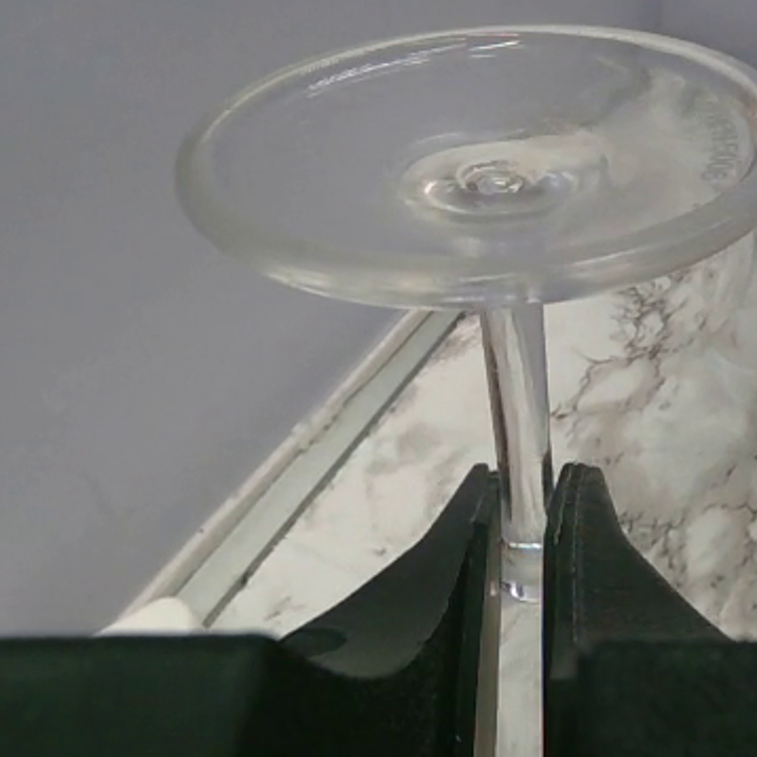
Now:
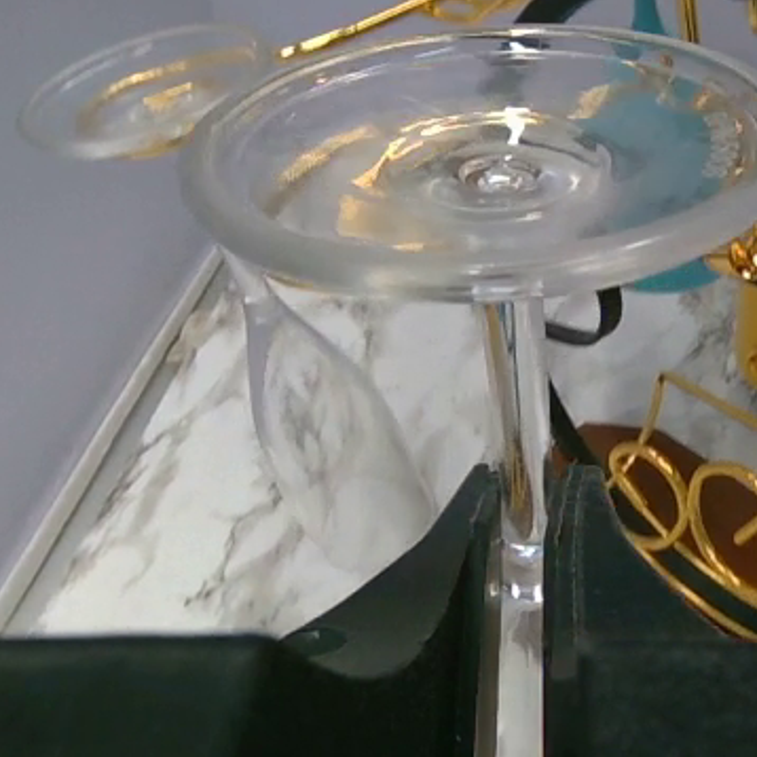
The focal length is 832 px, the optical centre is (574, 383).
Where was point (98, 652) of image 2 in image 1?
on the gripper
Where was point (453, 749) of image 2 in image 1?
on the gripper
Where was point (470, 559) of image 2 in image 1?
on the gripper
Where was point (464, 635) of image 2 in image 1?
on the gripper
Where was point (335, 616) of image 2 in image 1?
on the gripper
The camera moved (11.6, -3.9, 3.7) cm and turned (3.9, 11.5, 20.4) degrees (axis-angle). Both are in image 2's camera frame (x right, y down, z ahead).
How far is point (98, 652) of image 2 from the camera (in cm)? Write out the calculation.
In image 1: it moves with the camera, so can't triangulate
Depth ≈ 3.4 cm
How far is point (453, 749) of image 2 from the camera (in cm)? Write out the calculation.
In image 1: it moves with the camera, so can't triangulate
Depth ≈ 8.2 cm
